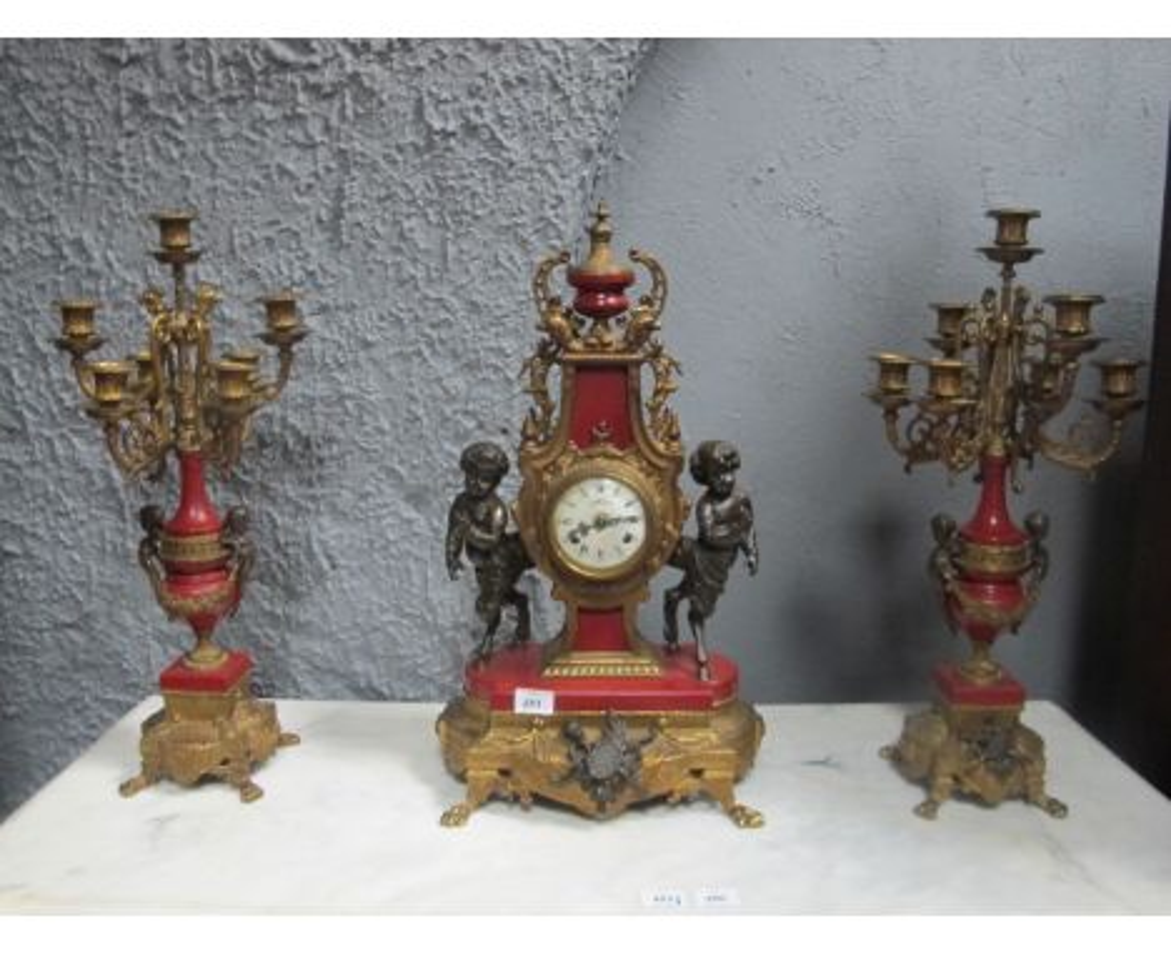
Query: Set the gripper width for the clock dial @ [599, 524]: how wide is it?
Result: 0.3 feet
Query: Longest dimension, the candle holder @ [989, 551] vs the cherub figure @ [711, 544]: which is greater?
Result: The candle holder
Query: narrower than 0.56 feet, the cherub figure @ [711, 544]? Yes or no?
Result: Yes
